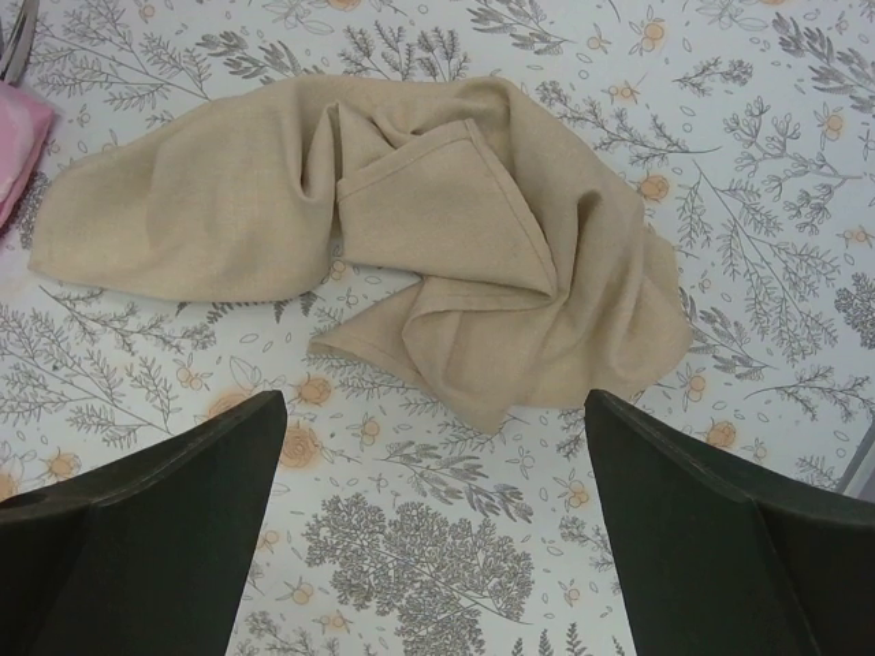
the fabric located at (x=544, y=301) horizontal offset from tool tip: Right: 0.07 metres.
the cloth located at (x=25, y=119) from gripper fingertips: 0.35 metres.
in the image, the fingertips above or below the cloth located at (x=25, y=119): Below.
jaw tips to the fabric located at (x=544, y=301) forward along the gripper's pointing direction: 0.15 metres.
